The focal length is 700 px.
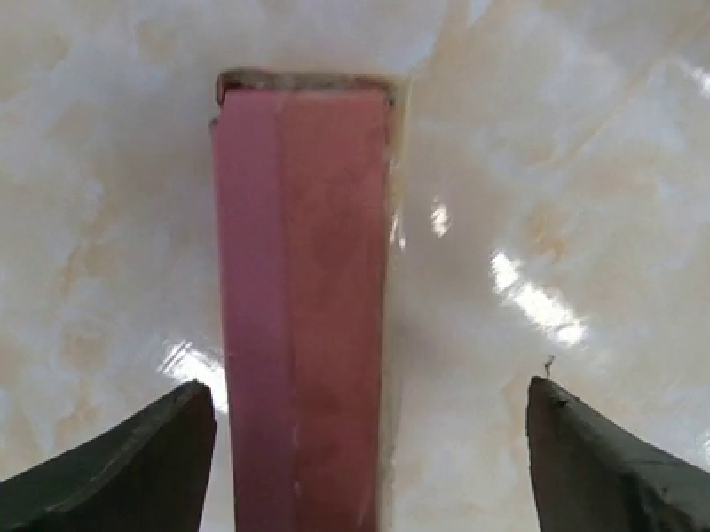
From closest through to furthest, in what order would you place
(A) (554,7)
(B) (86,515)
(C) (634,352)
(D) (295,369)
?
(B) (86,515)
(D) (295,369)
(A) (554,7)
(C) (634,352)

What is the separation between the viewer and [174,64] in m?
0.174

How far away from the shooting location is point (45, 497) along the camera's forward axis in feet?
0.274

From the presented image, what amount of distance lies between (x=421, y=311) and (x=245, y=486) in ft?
0.292

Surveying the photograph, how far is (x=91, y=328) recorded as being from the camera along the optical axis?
0.629 ft

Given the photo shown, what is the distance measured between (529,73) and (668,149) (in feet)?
0.135

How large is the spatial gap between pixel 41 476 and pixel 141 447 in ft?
0.049

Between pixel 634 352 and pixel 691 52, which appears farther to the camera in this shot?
pixel 634 352

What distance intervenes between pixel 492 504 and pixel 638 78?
12.6cm

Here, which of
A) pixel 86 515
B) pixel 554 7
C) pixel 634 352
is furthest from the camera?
pixel 634 352

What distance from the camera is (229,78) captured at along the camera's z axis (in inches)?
6.86

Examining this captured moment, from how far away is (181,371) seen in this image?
19.4 cm

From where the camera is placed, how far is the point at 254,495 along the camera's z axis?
0.364ft

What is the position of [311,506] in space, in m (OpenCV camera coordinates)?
(-0.007, 0.039, 0.111)

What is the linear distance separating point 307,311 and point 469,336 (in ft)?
0.320

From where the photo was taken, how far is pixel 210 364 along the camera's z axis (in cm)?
19.4

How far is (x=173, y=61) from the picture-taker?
17.3cm

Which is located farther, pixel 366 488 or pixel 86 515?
pixel 366 488

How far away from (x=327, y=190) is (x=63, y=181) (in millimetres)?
111

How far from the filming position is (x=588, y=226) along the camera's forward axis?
18.2 cm

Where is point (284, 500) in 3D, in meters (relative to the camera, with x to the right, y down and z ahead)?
(-0.011, 0.038, 0.111)

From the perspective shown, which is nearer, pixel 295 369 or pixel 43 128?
pixel 295 369

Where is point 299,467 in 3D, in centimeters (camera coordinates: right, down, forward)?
(-0.9, 3.2, 10.9)
